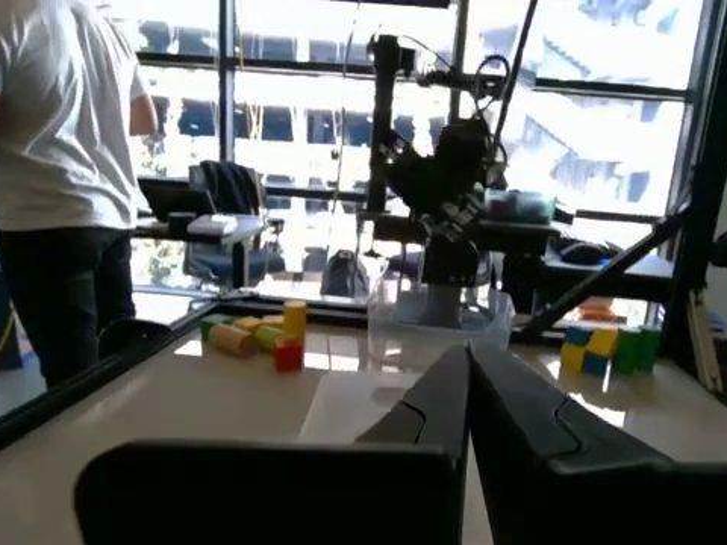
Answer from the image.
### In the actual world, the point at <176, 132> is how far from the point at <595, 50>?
about 2.78 m

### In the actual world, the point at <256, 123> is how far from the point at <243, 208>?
about 0.87 m

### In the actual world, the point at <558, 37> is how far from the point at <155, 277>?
about 3.04 m

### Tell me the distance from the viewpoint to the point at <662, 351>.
about 0.71 m

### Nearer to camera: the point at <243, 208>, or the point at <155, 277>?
the point at <243, 208>

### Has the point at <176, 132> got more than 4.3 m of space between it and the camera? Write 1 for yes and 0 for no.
0

